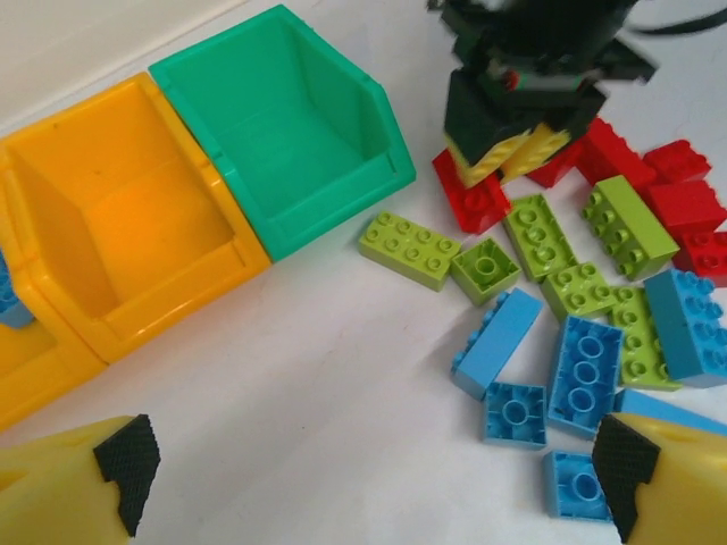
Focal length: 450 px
A crop window starts centred on the image; to bring it closer to the light blue hollow plastic brick at x=693, y=337, should it slide left or right?
Answer: Right.
If you nudge a selection box from the lime green brick at x=483, y=269 to the light blue hollow plastic brick at x=693, y=337 on this image using arrow keys, do you press left or right?
Answer: Right.
Which way must the camera pan, right or left, for the lime green brick at x=483, y=269 to arrive at the middle of the frame?
Answer: Right.
